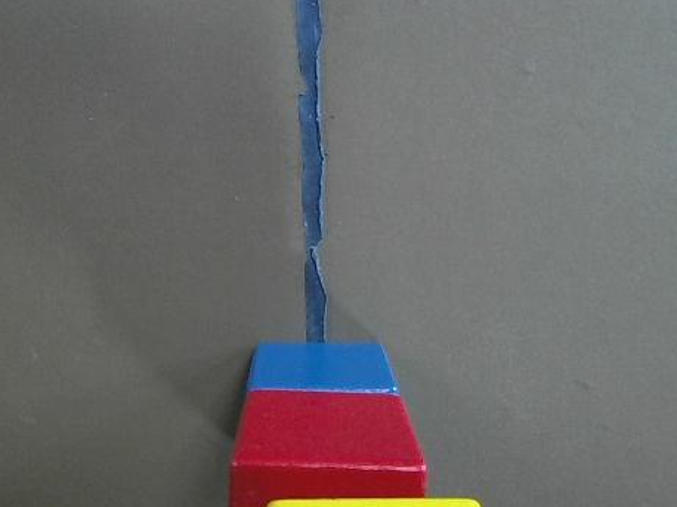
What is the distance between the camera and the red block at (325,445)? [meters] 0.188
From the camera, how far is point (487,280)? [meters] 0.269
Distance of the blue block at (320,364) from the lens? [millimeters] 245
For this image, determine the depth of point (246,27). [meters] 0.247
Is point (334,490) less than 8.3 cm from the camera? no
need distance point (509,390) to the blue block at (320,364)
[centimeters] 8.4
